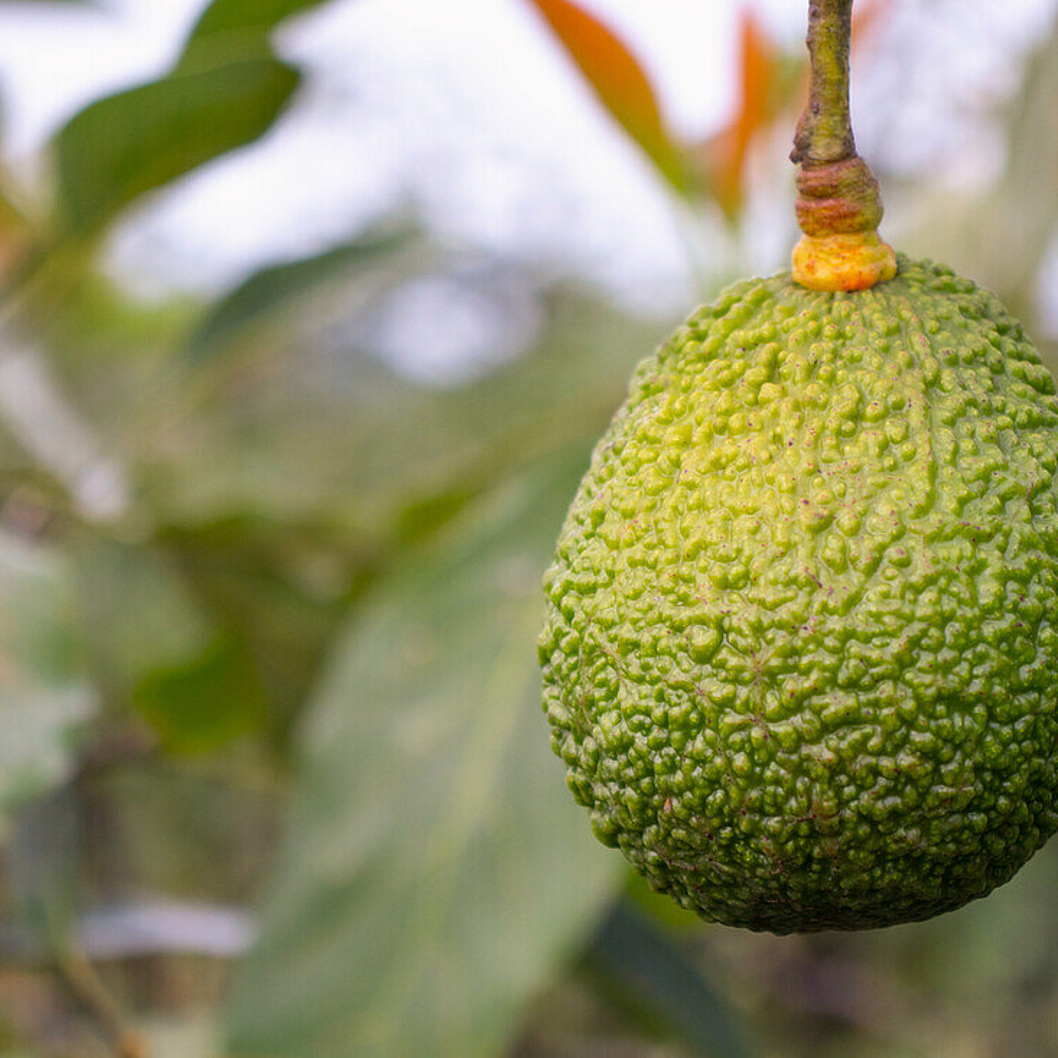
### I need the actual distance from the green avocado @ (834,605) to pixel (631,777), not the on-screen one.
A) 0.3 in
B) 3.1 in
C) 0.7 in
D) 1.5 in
D) 1.5 in

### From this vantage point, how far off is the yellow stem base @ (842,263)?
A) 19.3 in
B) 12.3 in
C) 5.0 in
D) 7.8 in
B) 12.3 in

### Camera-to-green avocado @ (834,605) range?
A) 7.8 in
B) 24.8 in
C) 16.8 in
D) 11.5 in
D) 11.5 in

